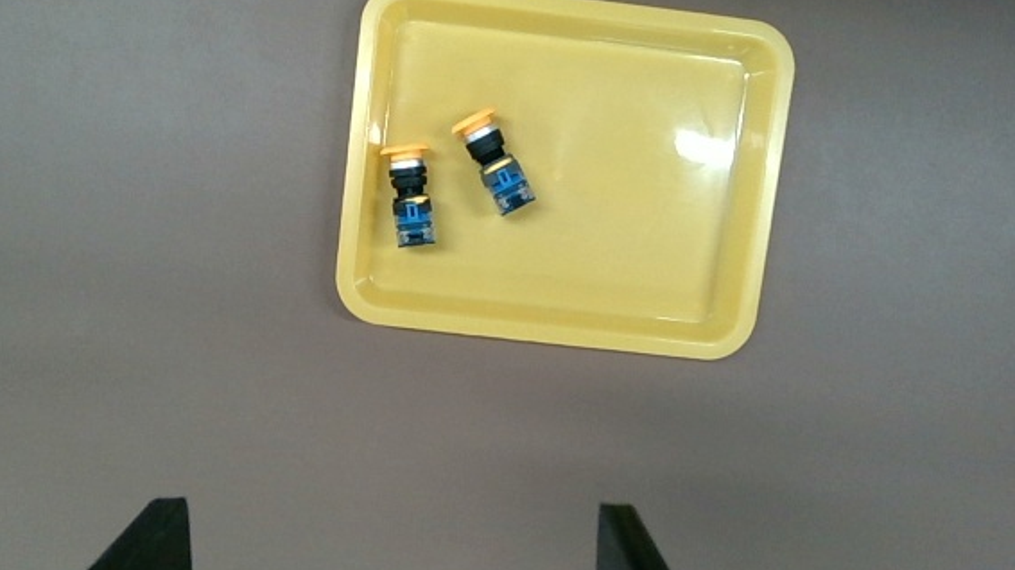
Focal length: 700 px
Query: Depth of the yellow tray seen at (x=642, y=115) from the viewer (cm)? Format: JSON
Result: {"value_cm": 55.4}
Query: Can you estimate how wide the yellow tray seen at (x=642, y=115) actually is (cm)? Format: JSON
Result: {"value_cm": 33.3}
